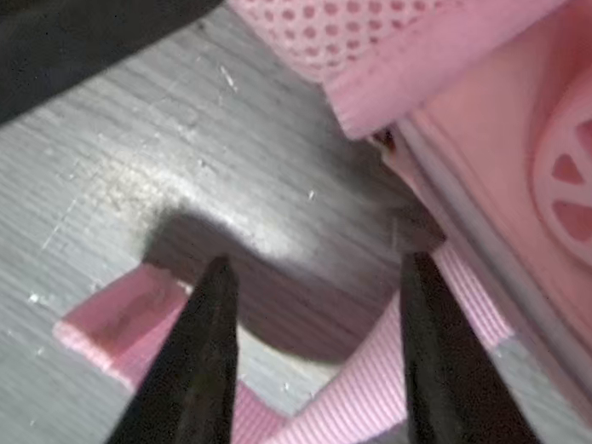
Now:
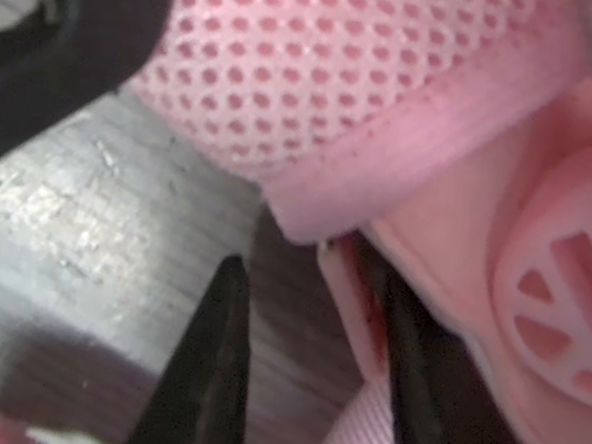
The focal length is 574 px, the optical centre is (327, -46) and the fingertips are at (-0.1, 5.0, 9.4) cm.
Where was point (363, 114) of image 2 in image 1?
[409, 17]
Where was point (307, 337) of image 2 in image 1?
[389, 220]
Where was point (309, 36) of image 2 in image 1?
out of view
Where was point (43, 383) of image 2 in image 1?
[187, 255]
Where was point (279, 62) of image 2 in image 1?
out of view
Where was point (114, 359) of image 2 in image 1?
[240, 239]
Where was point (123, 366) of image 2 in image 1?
[246, 245]
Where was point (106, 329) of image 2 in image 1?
[234, 215]
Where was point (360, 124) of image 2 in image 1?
[407, 26]
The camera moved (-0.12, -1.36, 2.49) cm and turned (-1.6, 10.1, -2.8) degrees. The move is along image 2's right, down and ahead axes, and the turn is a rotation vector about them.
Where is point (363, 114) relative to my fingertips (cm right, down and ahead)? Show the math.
Match in image 1: (409, 17)
Lens distortion: small
Without the rotation = (409, 17) rotated by (1.6, -10.1, 2.8) degrees = (304, 2)
Parallax in y = 2 - 114 = -112 px
Pixels from centre = 2 - (-46) = 48 px
Depth = (focal length × move down - pixels from centre × move ahead) / parallax = (574 × (-1.36) - 48 × 2.49) / (-112) = (-780.64 - 119.52) / (-112) = -900.16 / (-112) = 8.0 cm
Right of the camera = (x - centre x) × depth / focal length = (363 - 327) × 8.0 / 574 = 0.5 cm
Down from the camera = (y - centre y) × depth / focal length = (114 - (-46)) × 8.0 / 574 = 2.2 cm
Offset = (right, down, depth) - fingertips = (0.5, 2.2, 8.0) - (-0.1, 5.0, 9.4) = (0.6, -2.8, -1.4) cm
If I closed now, would that point be between the fingertips? no
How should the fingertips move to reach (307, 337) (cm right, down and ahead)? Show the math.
Match in image 1: (389, 220)
Lens distortion: small
Without the rotation = (389, 220) rotated by (1.6, -10.1, 2.8) degrees = (275, 201)
Parallax in y = 201 - 337 = -136 px
Pixels from centre = 201 - (-46) = 247 px
Depth = (focal length × move down - pixels from centre × move ahead) / parallax = (574 × (-1.36) - 247 × 2.49) / (-136) = (-780.64 - 615.03) / (-136) = -1395.67 / (-136) = 10.3 cm
Right of the camera ≈ -0.3 cm
Down from the camera ≈ 6.4 cm
Offset = (right, down, depth) - fingertips = (-0.3, 6.4, 10.3) - (-0.1, 5.0, 9.4) = (-0.2, 1.4, 0.9) cm
If I closed now, would that point be between the fingertips? maybe
